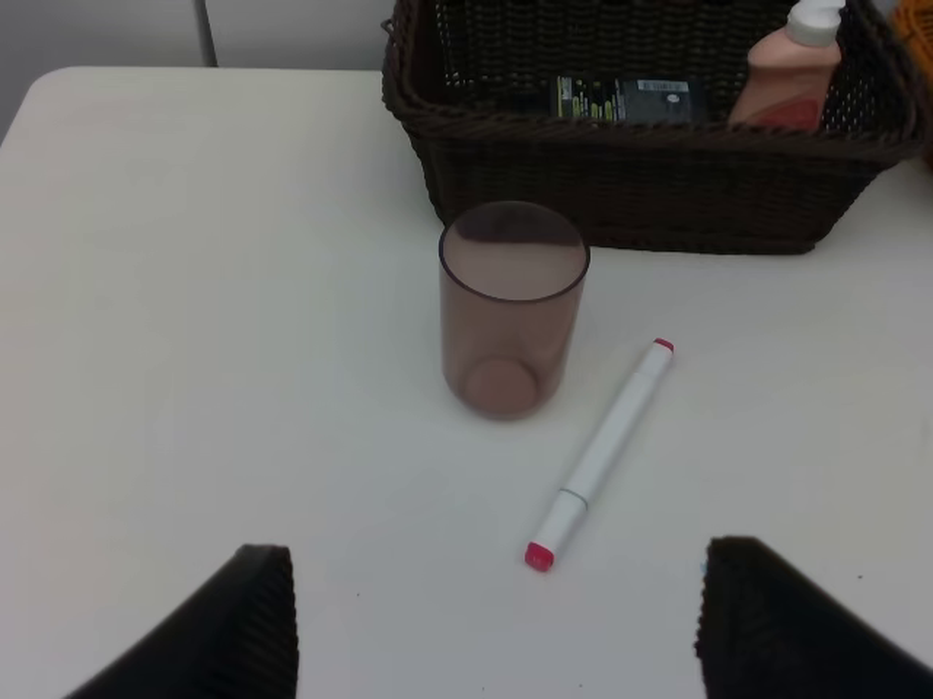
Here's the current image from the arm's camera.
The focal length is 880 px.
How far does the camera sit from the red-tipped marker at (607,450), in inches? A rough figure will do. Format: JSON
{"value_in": 17}
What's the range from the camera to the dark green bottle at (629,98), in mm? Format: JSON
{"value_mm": 562}
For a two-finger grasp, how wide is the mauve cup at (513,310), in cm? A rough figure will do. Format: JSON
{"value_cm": 6}
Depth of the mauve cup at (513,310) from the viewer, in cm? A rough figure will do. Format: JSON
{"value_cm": 38}
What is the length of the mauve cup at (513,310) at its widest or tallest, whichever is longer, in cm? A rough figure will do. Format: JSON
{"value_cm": 11}
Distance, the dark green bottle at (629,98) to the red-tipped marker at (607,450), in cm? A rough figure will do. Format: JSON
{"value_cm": 25}
